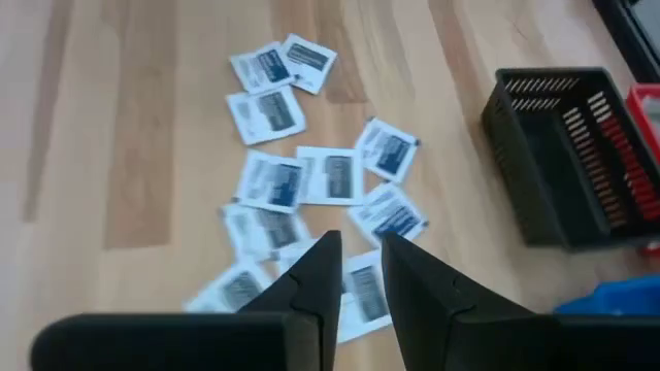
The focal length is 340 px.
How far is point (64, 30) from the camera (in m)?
0.29
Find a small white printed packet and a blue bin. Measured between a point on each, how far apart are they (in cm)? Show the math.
Small white printed packet: pixel (310, 57), depth ≈ 31.8 cm
Blue bin: pixel (637, 289), depth ≈ 22.7 cm
Difference across the image ≈ 29.9 cm
Depth difference = 31.8 - 22.7 = 9.1 cm
Straight-line distance = √(difference across the image² + depth difference²) = √(29.9² + 9.1²) = 31.3 cm
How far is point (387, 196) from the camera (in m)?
0.28
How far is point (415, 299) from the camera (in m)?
0.08
